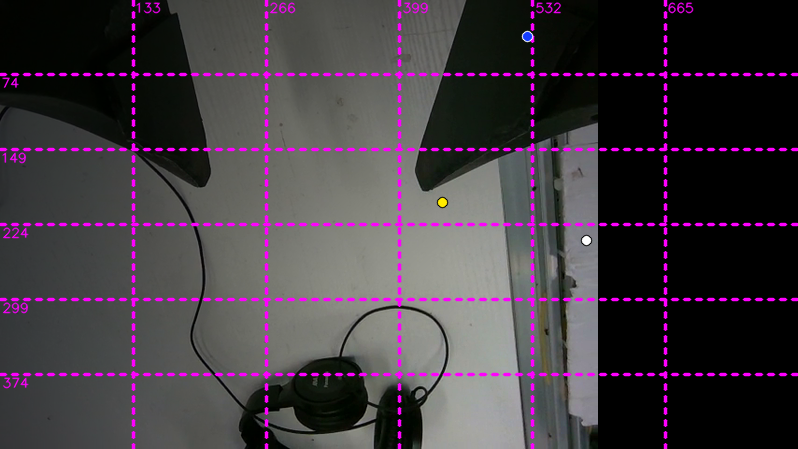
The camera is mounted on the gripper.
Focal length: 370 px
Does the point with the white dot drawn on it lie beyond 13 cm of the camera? yes
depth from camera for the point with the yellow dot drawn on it 29.1 cm
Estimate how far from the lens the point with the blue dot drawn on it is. 8.0 cm
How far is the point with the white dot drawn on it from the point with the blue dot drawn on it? 27.9 cm
